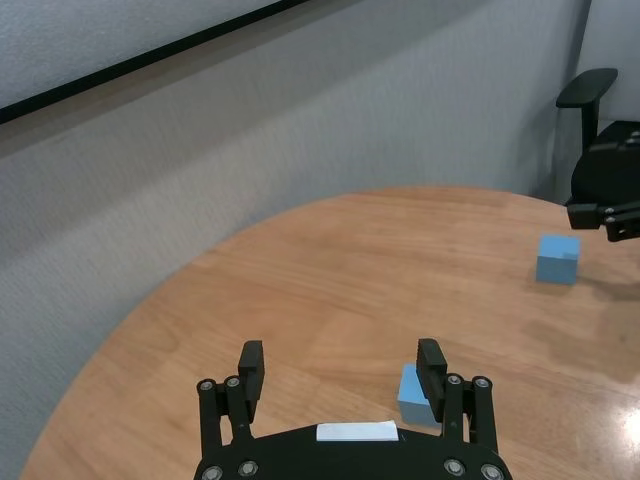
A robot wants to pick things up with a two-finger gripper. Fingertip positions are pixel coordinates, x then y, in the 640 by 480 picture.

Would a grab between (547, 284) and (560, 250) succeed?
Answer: Yes

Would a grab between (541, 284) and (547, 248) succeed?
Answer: Yes

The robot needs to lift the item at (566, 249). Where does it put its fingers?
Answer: [[524, 263], [591, 270]]

